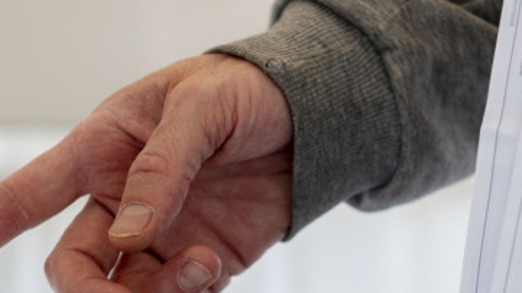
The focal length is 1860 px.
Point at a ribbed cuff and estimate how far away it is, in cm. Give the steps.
Position in the image: (328, 107)
Edges: (300, 0), (352, 197)
Size in pixels = sqrt((352 - 300)^2 + (197 - 0)^2) = 204 px
Physical size ≈ 8.0 cm
Distance from the camera = focal length * physical size / size in pixels = 1860 * 8.0 / 204 = 72.9 cm
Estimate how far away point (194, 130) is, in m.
0.69
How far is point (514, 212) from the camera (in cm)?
64.0
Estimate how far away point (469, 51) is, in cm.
76.8
